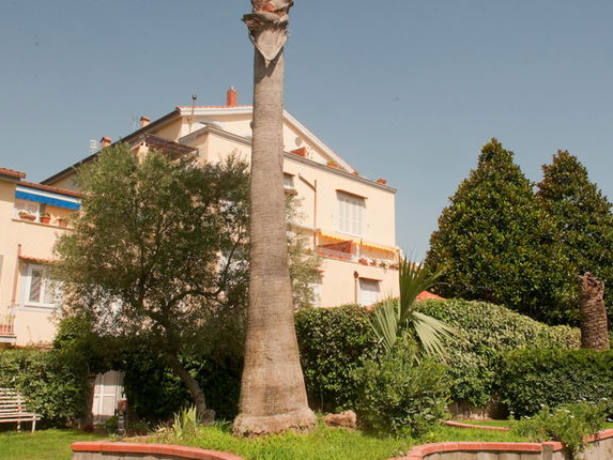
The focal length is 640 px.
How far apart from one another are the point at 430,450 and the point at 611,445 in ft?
13.5

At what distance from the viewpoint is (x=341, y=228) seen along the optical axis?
119 feet

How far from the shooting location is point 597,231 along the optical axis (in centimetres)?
2866

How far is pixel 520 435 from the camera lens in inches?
392

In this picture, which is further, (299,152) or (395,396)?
(299,152)

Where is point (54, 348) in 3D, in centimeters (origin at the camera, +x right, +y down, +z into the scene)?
(-783, 367, 2036)

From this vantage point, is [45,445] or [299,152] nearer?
[45,445]

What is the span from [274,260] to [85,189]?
791cm

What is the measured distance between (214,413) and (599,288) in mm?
11725

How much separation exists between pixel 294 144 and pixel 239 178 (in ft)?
71.3

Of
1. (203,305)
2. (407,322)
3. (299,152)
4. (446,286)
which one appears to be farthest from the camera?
(299,152)

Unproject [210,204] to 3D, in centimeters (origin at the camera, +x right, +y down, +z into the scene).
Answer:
(-250, -66, 1685)

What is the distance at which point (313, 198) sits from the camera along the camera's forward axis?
114ft

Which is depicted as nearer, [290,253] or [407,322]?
[407,322]

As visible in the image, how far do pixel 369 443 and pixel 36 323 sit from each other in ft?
58.1

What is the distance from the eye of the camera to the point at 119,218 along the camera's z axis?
51.6 feet

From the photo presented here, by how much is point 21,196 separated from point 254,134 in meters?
16.9

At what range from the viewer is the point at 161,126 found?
1381 inches

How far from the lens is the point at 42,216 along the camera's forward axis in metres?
24.6

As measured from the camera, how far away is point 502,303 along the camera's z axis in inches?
1040

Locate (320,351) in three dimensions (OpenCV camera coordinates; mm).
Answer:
(383, 3310, 17474)

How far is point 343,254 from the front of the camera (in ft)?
101

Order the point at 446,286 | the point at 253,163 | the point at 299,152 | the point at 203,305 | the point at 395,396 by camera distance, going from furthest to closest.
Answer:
the point at 299,152 → the point at 446,286 → the point at 203,305 → the point at 253,163 → the point at 395,396
